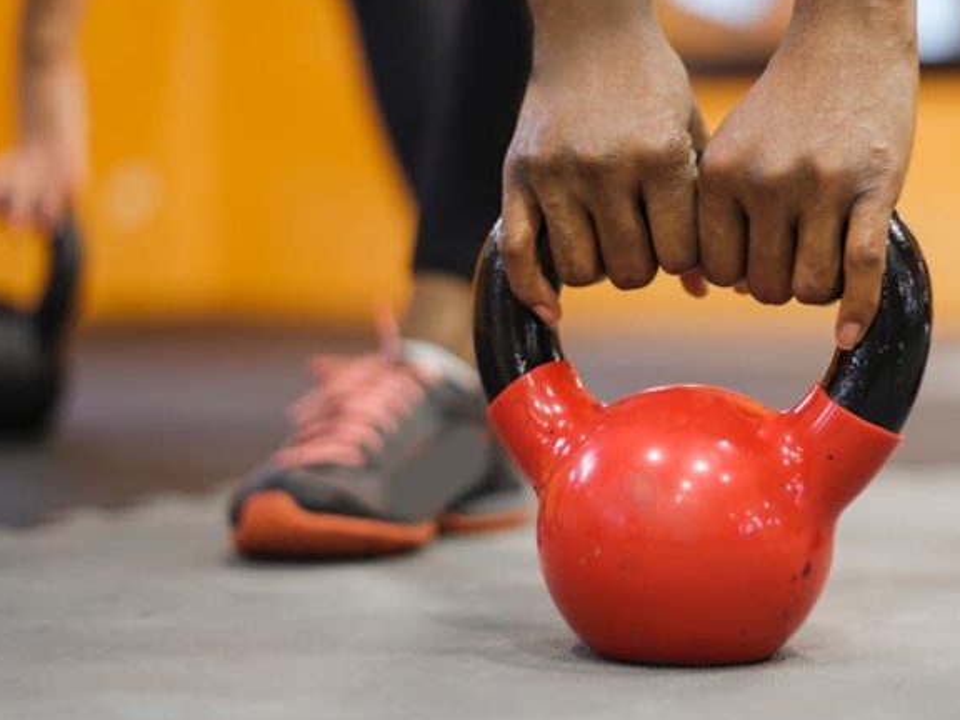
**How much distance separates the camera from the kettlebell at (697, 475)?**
99.1 centimeters, roughly.

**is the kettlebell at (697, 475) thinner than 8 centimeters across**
No

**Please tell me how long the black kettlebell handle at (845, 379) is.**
It measures roughly 17.7 centimeters.

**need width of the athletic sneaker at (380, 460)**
My estimate is 10.3 centimeters.

